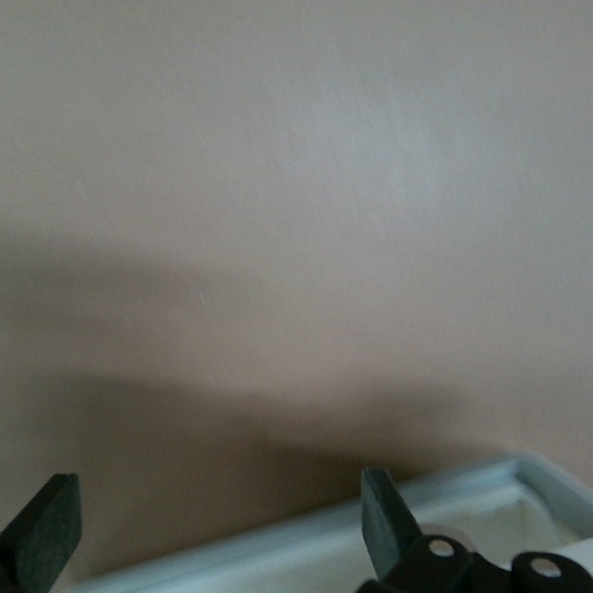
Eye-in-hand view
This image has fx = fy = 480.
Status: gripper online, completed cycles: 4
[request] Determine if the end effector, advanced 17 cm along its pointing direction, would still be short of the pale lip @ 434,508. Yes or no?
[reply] no
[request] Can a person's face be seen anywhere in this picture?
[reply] No, there is no face in view.
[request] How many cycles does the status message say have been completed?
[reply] The status message says 4 cycles have been completed.
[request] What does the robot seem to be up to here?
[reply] Possibly reaching toward a pale tray
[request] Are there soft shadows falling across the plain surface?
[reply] Yes, there are
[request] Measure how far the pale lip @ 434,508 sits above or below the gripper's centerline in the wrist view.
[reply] down by 5.3 cm
